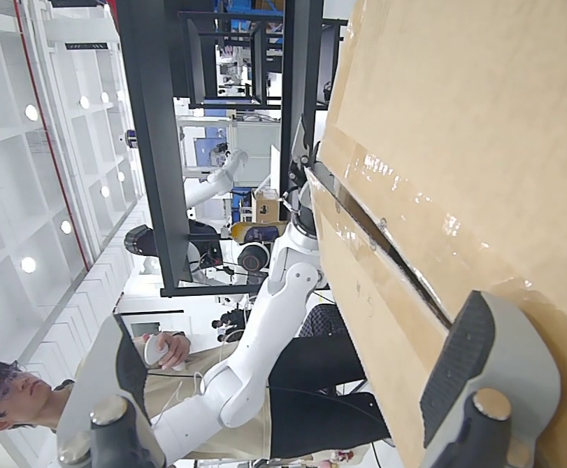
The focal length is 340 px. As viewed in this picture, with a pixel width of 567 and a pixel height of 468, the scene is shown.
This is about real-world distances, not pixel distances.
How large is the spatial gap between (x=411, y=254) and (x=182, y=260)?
2.804ft

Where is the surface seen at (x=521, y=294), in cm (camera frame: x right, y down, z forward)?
(7.0, 1.8, 9.3)

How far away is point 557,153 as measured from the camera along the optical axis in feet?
0.287

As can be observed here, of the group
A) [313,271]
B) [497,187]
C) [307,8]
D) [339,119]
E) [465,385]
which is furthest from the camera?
[307,8]

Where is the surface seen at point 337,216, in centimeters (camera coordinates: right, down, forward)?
(4.1, -1.2, 26.7)

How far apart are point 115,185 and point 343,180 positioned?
6.387 metres

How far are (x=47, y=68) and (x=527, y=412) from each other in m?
5.957

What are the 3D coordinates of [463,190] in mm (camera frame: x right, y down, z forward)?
(67, -16, 126)

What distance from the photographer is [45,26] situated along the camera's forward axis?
4.646 m

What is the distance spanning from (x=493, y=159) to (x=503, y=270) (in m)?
0.038

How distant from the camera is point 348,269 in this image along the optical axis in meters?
0.253

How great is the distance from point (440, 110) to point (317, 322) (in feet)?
4.592

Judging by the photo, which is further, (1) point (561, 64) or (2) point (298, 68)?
(2) point (298, 68)

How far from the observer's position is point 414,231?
6.14 inches

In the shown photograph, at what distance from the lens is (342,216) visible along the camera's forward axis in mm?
256

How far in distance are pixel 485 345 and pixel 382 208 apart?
0.121 metres

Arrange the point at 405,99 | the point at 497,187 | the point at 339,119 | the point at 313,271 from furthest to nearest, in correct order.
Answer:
the point at 313,271, the point at 339,119, the point at 405,99, the point at 497,187

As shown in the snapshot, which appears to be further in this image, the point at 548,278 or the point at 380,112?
the point at 380,112

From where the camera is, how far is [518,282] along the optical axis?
0.311 ft

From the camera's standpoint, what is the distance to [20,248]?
13.995 feet

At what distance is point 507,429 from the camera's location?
62 millimetres

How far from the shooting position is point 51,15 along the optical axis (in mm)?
4624

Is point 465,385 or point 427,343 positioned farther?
point 427,343
